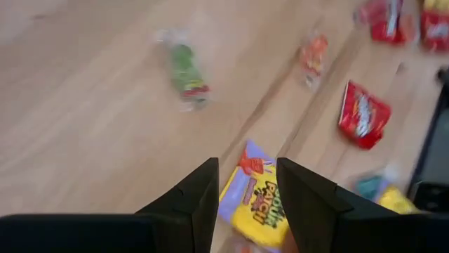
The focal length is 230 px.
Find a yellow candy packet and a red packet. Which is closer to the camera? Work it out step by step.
Yellow candy packet: pixel (250, 207), depth ≈ 20.7 cm
Red packet: pixel (365, 114), depth ≈ 27.3 cm
Compare the depths: 20.7 < 27.3
Closer to the camera: yellow candy packet
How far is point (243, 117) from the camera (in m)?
0.23
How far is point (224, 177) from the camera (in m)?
0.21
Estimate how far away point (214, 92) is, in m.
0.22
